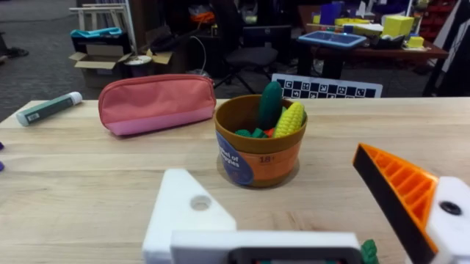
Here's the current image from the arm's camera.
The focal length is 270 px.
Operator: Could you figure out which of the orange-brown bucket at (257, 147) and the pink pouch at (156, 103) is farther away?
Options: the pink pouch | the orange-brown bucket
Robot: the pink pouch
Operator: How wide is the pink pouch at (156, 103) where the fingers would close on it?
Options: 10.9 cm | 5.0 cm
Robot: 10.9 cm
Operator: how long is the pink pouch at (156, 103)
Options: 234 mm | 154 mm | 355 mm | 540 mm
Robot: 234 mm
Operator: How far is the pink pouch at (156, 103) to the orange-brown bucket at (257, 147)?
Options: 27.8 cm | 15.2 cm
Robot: 27.8 cm
